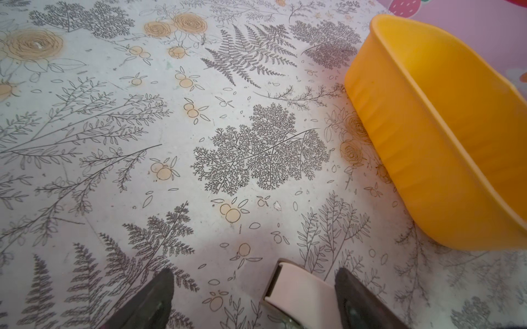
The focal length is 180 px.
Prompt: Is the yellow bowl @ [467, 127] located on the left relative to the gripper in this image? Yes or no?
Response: no

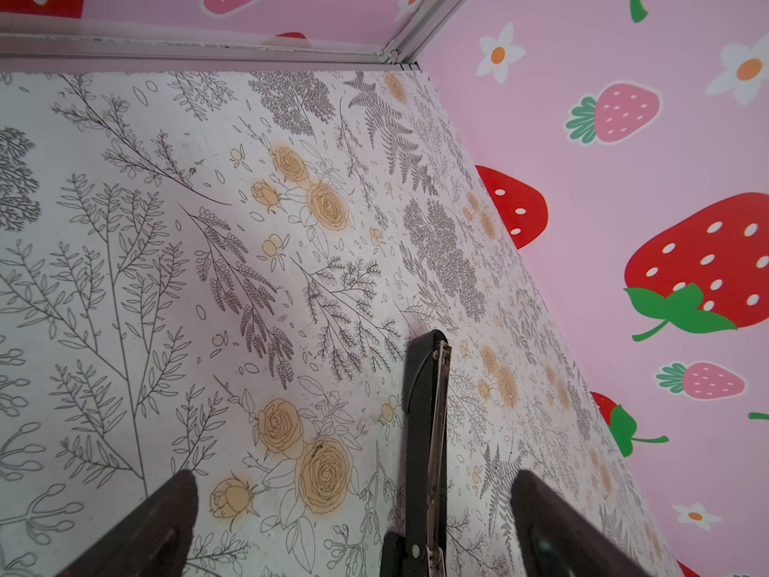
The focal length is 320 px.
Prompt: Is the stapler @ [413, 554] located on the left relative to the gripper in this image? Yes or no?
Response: no

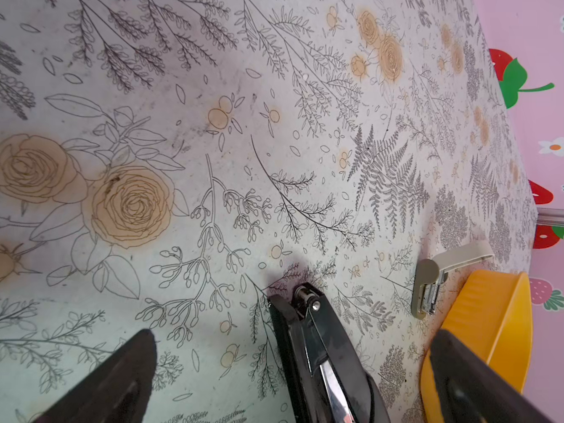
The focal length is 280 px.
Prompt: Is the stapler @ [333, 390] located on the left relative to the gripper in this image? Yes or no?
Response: no

